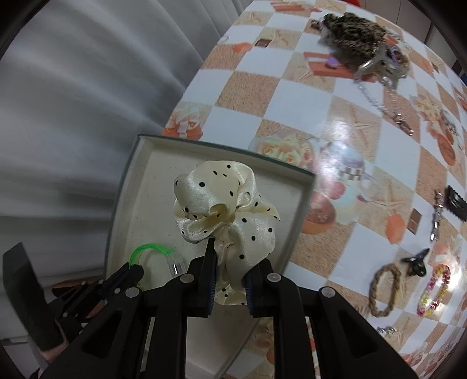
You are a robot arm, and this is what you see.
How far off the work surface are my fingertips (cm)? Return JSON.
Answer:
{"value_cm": 5.0}
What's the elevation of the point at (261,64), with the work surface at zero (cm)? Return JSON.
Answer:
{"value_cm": 0.0}
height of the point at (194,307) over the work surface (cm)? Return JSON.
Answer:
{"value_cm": 11.3}
